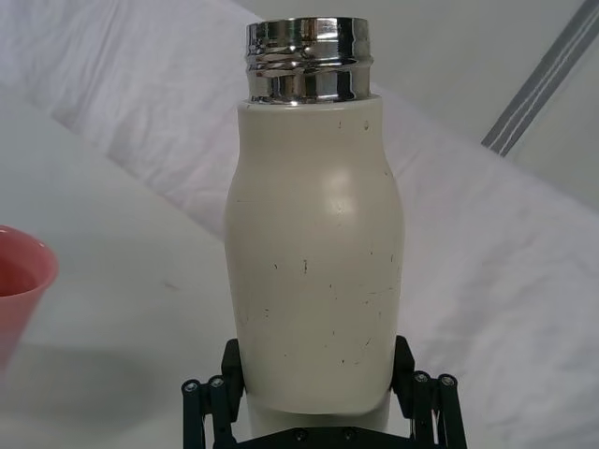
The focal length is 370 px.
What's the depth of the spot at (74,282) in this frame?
0.332 meters
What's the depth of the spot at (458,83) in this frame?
0.683 meters
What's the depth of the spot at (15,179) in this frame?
0.422 meters
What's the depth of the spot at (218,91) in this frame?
0.585 meters
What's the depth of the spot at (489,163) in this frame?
0.499 meters
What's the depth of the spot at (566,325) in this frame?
0.504 meters
